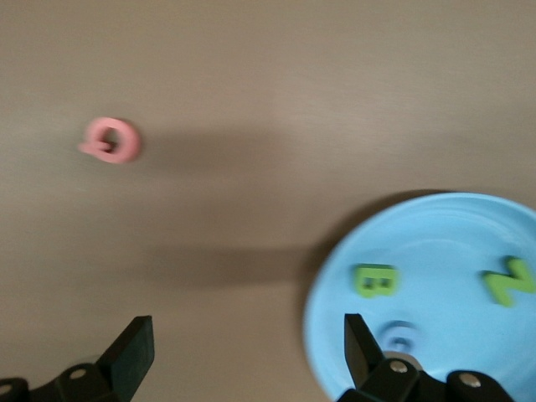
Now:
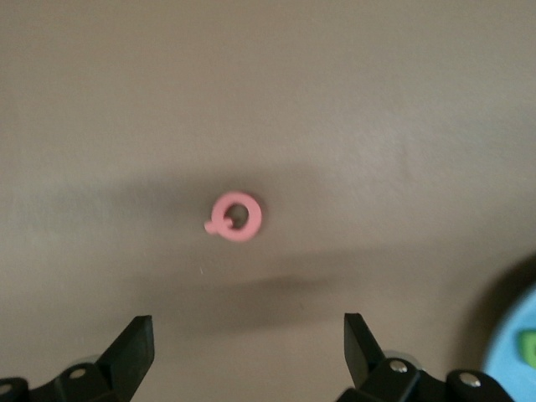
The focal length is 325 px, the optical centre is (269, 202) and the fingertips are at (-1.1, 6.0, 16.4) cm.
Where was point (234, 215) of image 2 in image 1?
[110, 140]
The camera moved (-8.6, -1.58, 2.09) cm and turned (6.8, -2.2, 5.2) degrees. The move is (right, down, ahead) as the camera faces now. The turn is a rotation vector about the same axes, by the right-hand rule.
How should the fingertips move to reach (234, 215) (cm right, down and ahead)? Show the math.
Same point in image 1: (110, 140)
Lens distortion: small
Corrected for the turn = (110, 140) rotated by (-6.8, 2.2, -5.2) degrees = (124, 194)
Disparity in x = 124 - 234 = -110 px
Pixels from centre = 124 - 269 = -145 px
Depth = (focal length × move right - pixels from centre × move ahead) / disparity = (325 × (-8.6) - (-145) × 2.09) / (-110) = (-2795 - (-303.05)) / (-110) = -2491.95 / (-110) = 22.7 cm
Right of the camera = (x - centre x) × depth / focal length = (234 - 269) × 22.7 / 325 = -2.4 cm
Down from the camera = (y - centre y) × depth / focal length = (215 - 202) × 22.7 / 325 = 0.9 cm
Offset = (right, down, depth) - fingertips = (-2.4, 0.9, 22.7) - (-1.1, 6.0, 16.4) = (-1.3, -5.1, 6.3) cm
Would the fingertips close on that exact spot? no
